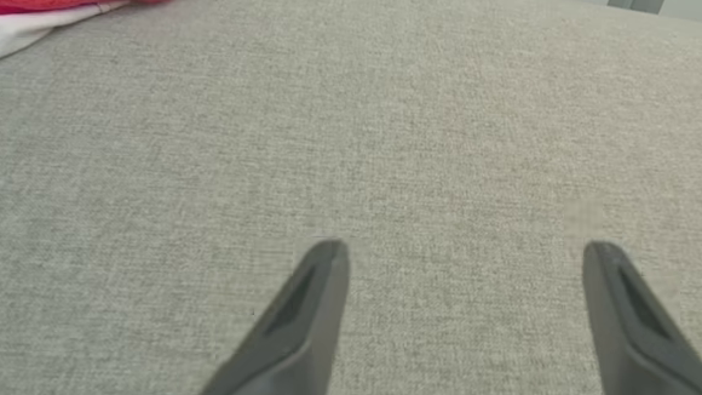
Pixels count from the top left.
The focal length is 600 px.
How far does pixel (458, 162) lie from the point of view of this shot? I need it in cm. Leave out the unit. 21.8
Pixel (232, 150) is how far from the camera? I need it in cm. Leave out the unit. 21.8
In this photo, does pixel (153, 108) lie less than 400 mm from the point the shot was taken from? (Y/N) Y
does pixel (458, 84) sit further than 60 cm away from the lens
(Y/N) N
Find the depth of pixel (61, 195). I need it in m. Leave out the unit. 0.199
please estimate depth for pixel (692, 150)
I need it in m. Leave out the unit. 0.235
